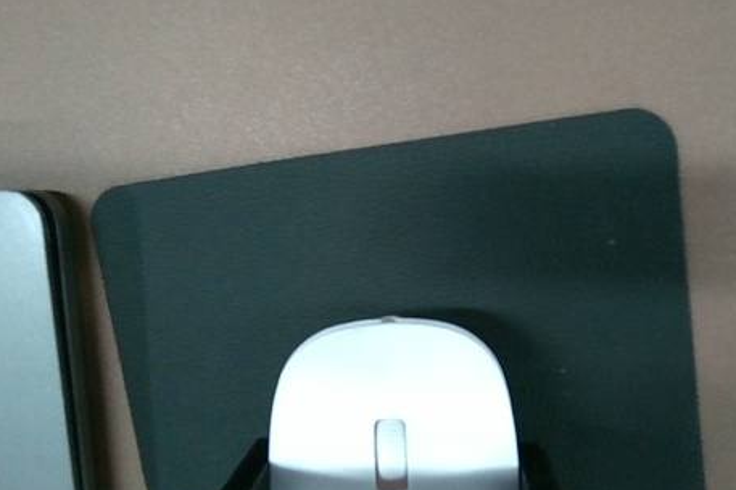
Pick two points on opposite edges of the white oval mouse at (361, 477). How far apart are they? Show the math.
Physical size ≈ 5.3 cm
Opposite edges: (271, 479), (518, 475)
Size in the image = √((518 − 271)² + (479 − 475)²) = 247 px
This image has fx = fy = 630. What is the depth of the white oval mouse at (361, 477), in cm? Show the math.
Depth = focal length × physical size / size in the image = 630 × 5.3 / 247 = 13.5 cm
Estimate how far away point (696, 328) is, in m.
0.161
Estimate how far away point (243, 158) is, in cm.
17.2
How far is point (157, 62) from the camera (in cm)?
17.2
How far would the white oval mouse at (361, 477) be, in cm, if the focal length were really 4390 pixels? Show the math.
Depth = focal length × physical size / size in the image = 4390 × 5.3 / 247 = 94.2 cm
